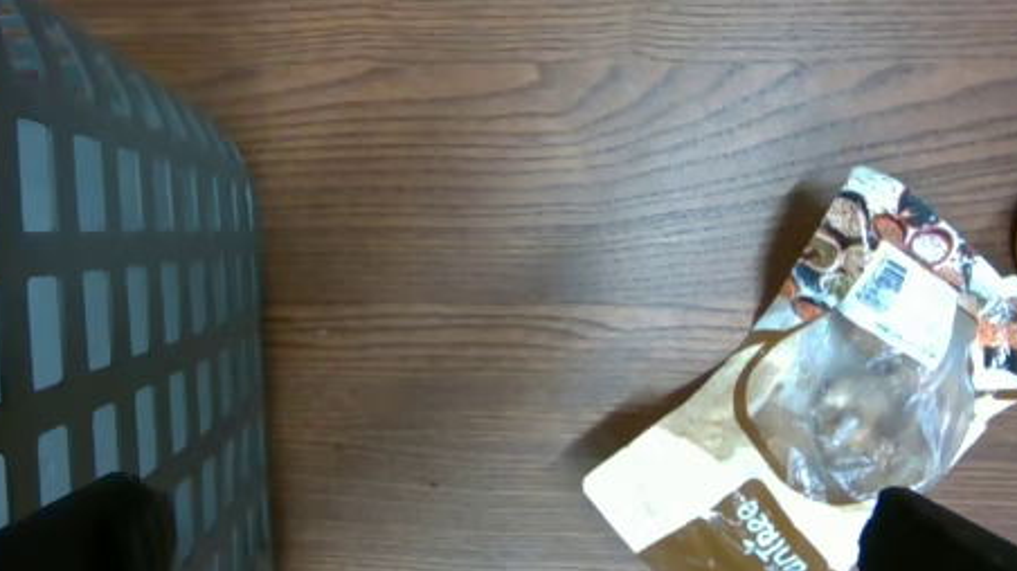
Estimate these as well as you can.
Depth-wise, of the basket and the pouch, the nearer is the basket.
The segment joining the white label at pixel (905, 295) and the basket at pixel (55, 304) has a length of 31.7 centimeters.
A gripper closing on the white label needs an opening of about 4.8 centimeters.
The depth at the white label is 31.9 centimeters.
